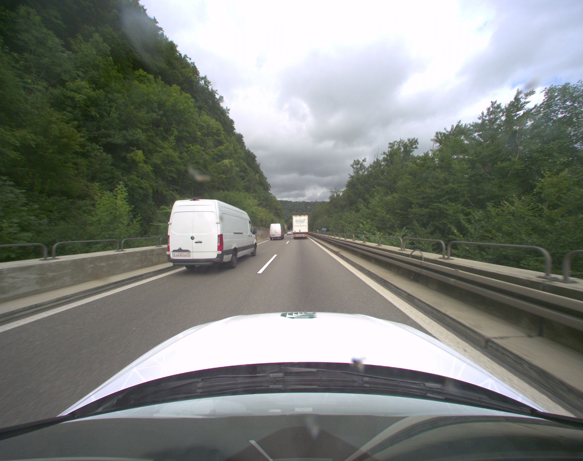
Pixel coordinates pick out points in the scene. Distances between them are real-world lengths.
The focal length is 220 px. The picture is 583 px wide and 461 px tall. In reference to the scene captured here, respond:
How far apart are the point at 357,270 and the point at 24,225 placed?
508 inches

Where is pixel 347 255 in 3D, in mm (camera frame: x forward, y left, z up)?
(11339, -2716, -1354)

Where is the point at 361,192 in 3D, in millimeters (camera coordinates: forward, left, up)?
(44682, -13425, 7440)

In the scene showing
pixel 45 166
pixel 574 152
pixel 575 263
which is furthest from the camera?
pixel 574 152

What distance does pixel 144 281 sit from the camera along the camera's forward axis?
6.65 meters

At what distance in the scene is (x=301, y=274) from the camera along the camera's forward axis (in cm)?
744

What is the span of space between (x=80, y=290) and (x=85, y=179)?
15.0 m

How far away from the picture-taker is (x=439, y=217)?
17.3 metres

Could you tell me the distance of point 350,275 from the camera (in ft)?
23.4

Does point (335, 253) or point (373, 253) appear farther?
point (335, 253)

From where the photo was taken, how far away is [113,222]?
11215mm

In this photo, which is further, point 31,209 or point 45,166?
point 45,166

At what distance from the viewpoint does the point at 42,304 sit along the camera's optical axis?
434cm

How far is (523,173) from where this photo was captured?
1514cm

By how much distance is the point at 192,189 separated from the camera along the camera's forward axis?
32832 millimetres

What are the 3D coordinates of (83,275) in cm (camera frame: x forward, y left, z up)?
(586, 571, -122)

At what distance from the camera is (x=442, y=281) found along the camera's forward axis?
4.65 meters

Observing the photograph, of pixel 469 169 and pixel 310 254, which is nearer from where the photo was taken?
pixel 310 254

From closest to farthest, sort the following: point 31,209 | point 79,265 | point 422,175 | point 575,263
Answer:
point 79,265 → point 575,263 → point 31,209 → point 422,175

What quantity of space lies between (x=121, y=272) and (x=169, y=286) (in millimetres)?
3256

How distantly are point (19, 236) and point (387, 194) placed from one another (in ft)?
113

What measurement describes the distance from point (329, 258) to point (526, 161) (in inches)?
613

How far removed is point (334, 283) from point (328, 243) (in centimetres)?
1502
